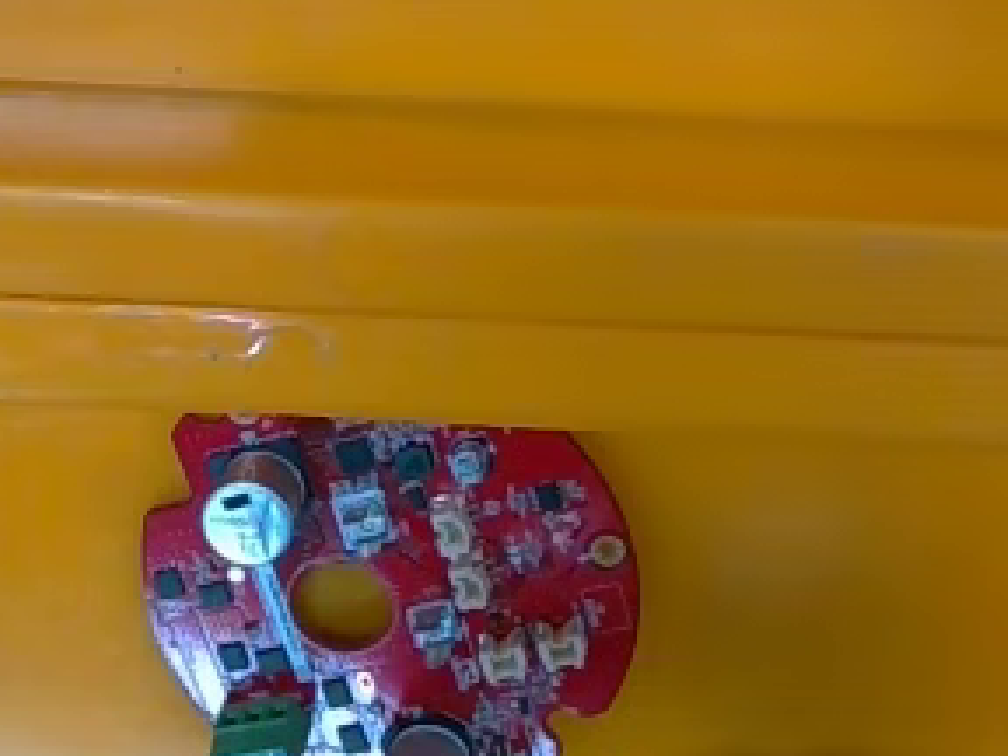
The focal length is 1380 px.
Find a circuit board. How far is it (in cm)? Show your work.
Pixel: (498, 582)
Opposite edges: (152, 610), (638, 610)
Span in pixels = 638 - 152 = 486 px
Real span ≈ 9.0 cm
Depth = focal length · real span / span in pixels = 1380 · 9.0 / 486 = 25.6 cm
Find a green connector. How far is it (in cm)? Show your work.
Pixel: (253, 736)
Opposite edges: (215, 740), (306, 740)
Span in pixels = 306 - 215 = 91 px
Real span ≈ 1.7 cm
Depth = focal length · real span / span in pixels = 1380 · 1.7 / 91 = 25.8 cm
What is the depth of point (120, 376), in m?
0.183
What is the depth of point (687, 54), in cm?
23.1
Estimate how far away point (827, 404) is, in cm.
18.3
